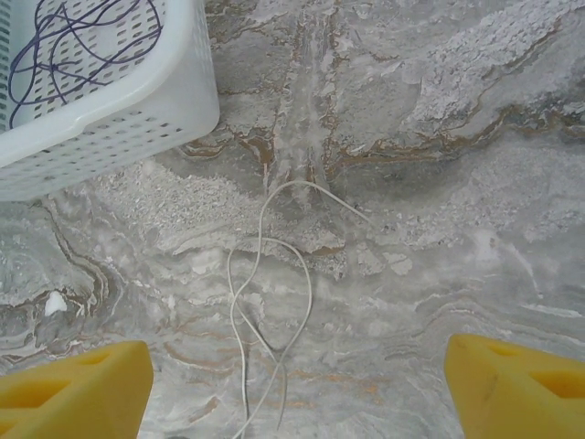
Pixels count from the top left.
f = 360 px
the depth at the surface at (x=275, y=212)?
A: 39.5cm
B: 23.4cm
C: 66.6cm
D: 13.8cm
B
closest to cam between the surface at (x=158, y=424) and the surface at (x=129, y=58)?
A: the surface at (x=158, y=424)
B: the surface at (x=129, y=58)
A
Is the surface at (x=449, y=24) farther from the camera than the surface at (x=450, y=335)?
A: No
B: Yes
B
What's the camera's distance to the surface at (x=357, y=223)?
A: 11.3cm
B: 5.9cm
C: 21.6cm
C
